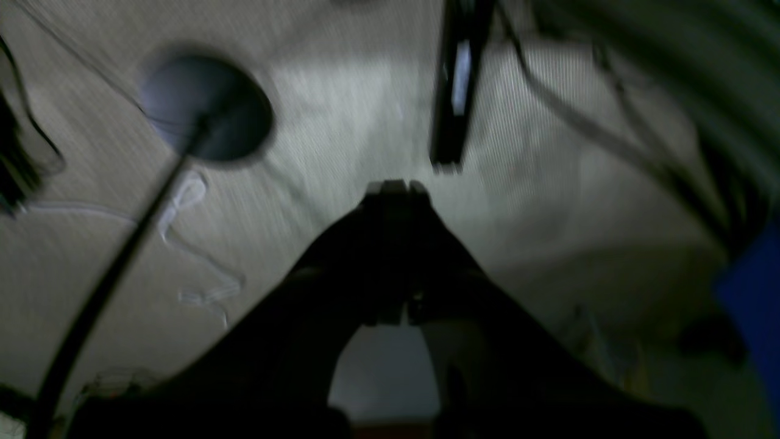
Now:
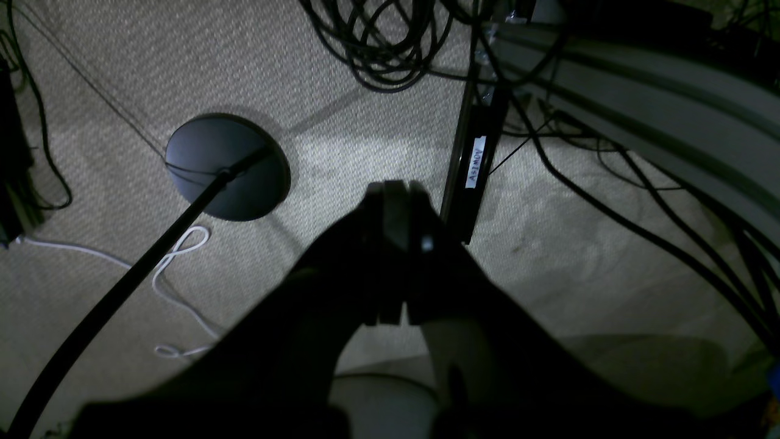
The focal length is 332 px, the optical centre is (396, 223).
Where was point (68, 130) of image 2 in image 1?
[42, 87]
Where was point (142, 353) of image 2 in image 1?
[167, 300]
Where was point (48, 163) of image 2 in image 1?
[35, 130]
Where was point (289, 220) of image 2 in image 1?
[282, 164]
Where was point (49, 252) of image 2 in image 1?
[56, 217]
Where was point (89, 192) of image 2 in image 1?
[80, 153]
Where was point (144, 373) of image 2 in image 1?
[173, 317]
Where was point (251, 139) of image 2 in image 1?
[225, 78]
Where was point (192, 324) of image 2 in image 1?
[207, 271]
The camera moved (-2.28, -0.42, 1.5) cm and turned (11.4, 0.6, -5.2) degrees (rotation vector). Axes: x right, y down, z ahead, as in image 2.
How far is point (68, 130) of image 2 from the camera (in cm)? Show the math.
Match in image 1: (42, 87)
Lens distortion: too large to triangulate
Depth by eye ≈ 68.3 cm
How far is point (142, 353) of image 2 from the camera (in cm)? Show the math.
Match in image 1: (167, 300)
Lens distortion: small
With the camera's turn undone = (167, 300) rotated by (-11.4, -0.6, 5.2) degrees = (137, 351)
Shift in x = 137 − 142 = -5 px, too small to triangulate
Depth by eye ≈ 107.6 cm
